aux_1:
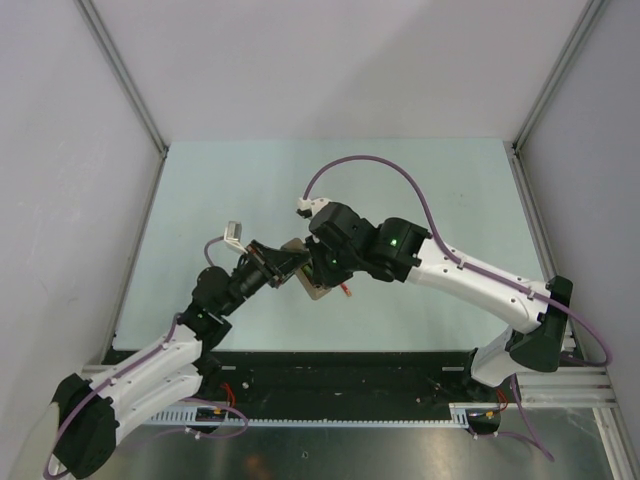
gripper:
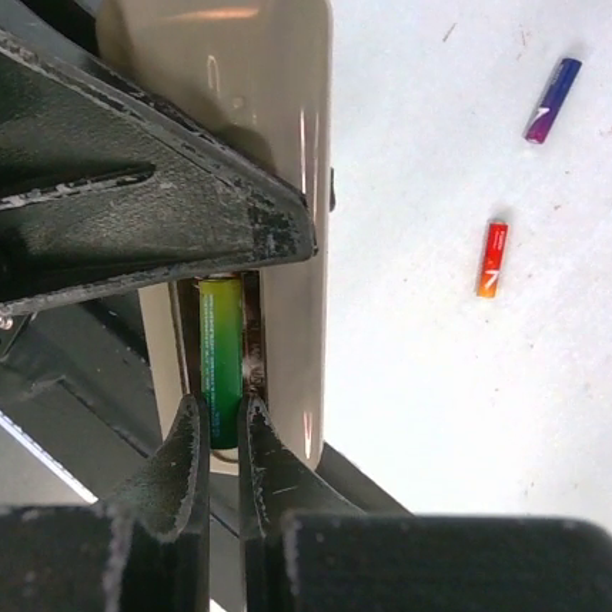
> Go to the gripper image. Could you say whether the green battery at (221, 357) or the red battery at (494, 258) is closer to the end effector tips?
The green battery.
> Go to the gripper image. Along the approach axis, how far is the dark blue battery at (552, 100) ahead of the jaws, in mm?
210 mm.
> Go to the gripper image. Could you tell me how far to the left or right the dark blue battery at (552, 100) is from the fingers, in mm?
175 mm right.
